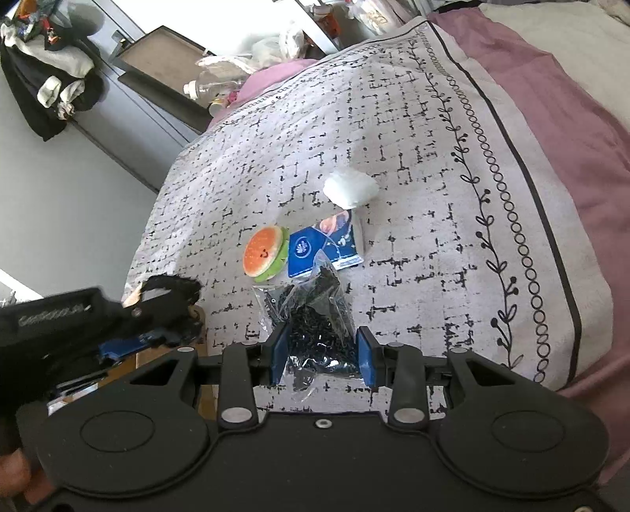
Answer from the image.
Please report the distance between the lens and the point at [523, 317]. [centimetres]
17.2
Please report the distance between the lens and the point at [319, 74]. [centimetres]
50.3
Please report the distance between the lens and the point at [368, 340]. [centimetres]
11.0
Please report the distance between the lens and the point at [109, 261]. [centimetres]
127.4
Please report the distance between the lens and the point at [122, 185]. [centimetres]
140.9
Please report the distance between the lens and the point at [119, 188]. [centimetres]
138.9
